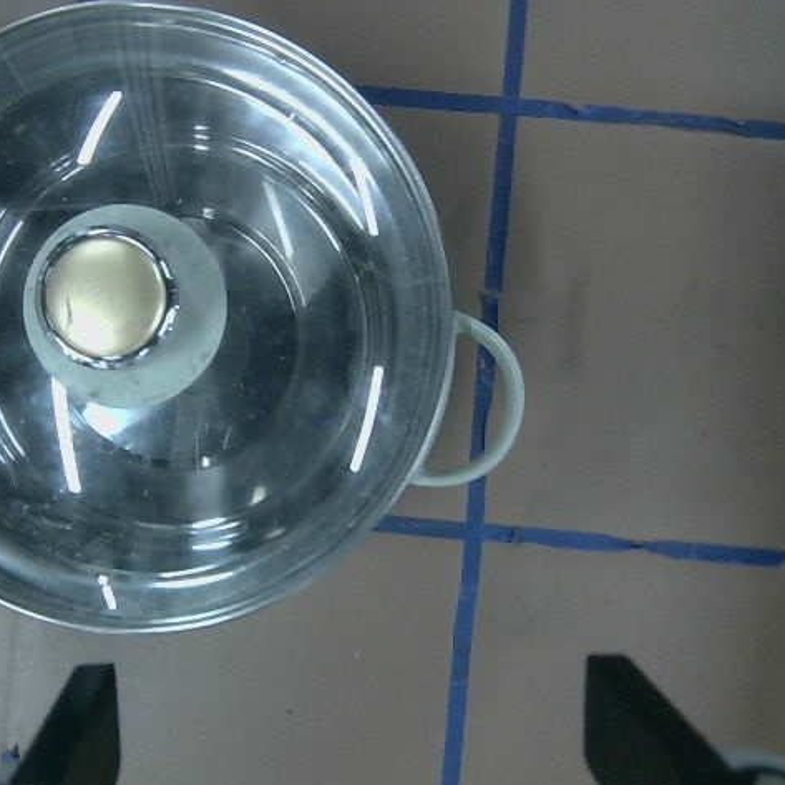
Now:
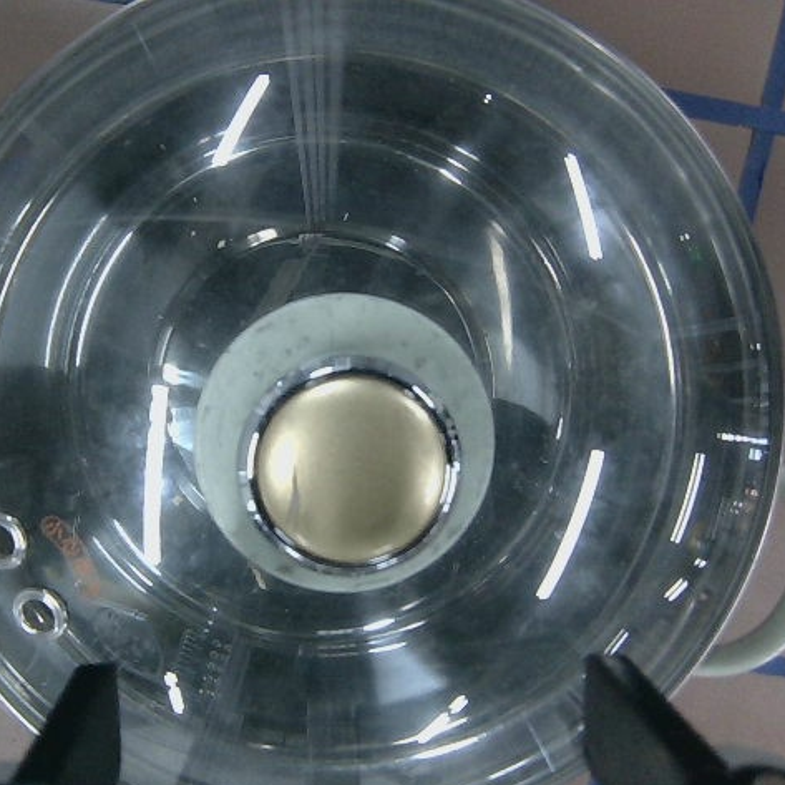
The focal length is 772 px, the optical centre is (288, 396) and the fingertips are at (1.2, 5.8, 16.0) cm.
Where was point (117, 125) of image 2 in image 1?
out of view
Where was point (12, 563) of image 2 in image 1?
out of view
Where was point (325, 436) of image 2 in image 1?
[85, 271]
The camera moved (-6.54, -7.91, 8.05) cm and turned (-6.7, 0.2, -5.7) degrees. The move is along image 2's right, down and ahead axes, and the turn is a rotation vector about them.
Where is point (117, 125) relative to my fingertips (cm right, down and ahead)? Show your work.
Same point in image 1: out of view, so can't triangulate
Depth ≈ 21.4 cm
Right of the camera = (x - centre x) * depth / focal length = (117 - 288) * 21.4 / 772 = -4.7 cm
Down from the camera = (y - centre y) * depth / focal length = (125 - 396) * 21.4 / 772 = -7.5 cm
Offset = (right, down, depth) - fingertips = (-4.7, -7.5, 21.4) - (1.2, 5.8, 16.0) = (-5.9, -13.3, 5.4) cm
Between the fingers? no
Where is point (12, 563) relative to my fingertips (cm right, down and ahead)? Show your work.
Same point in image 1: out of view, so can't triangulate
Depth ≈ 20.8 cm
Right of the camera = (x - centre x) * depth / focal length = (12 - 288) * 20.8 / 772 = -7.4 cm
Down from the camera = (y - centre y) * depth / focal length = (563 - 396) * 20.8 / 772 = 4.5 cm
Offset = (right, down, depth) - fingertips = (-7.4, 4.5, 20.8) - (1.2, 5.8, 16.0) = (-8.6, -1.3, 4.8) cm
Between the fingers? no
